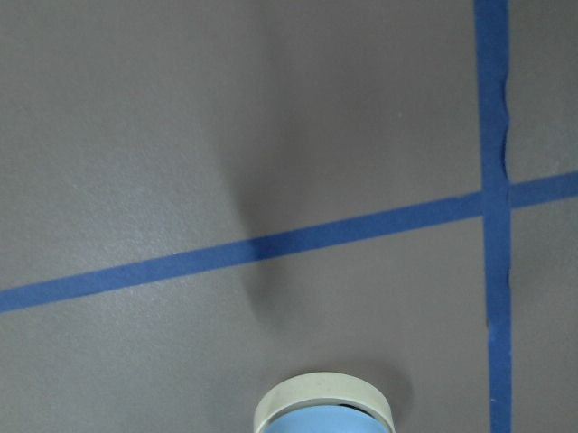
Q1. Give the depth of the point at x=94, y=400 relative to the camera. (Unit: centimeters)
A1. 20.7 centimeters

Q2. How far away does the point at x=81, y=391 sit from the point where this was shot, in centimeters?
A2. 20.5 centimeters

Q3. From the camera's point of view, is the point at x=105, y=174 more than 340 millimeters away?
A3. no

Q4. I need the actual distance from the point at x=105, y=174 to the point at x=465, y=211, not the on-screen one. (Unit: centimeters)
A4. 14.1 centimeters

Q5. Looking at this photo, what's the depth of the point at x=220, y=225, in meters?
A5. 0.170 meters

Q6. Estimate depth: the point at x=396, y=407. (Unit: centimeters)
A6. 21.0 centimeters

